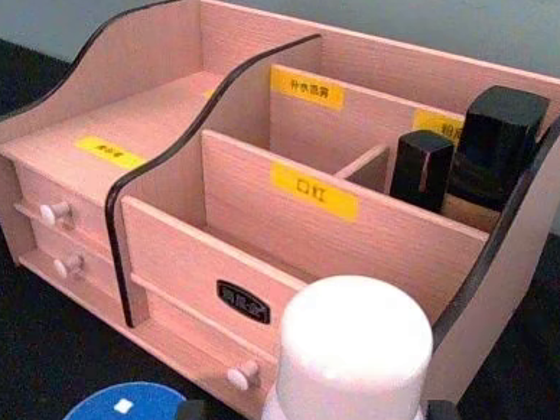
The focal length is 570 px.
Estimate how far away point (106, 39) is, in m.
0.360
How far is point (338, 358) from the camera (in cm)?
12.1
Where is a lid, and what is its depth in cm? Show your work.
Pixel: (355, 337)
Opposite edges: (280, 357), (426, 368)
Size in pixels = sqrt((426 - 280)^2 + (368 - 357)^2) = 146 px
Physical size: about 3.2 cm
Distance from the camera = focal length * physical size / size in pixels = 570 * 3.2 / 146 = 12.5 cm
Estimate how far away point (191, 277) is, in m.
0.264
